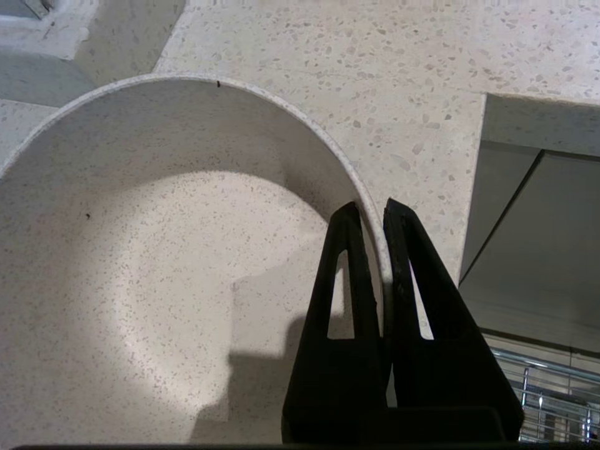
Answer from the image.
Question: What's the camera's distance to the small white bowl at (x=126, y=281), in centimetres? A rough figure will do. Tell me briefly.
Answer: Close to 18 centimetres.

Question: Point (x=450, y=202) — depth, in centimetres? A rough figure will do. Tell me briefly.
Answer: 18 centimetres, roughly.

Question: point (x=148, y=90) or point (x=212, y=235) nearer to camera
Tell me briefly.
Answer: Should be point (x=148, y=90).

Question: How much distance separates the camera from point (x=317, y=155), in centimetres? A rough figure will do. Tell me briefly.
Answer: Depth: 14 centimetres.

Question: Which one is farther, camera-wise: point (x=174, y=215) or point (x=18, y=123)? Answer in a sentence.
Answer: Point (x=18, y=123) is further away.

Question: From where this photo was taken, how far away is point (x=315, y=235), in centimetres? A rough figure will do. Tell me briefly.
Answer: Maybe 17 centimetres.

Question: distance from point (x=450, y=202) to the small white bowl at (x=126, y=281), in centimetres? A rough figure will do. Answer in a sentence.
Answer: My estimate is 15 centimetres.

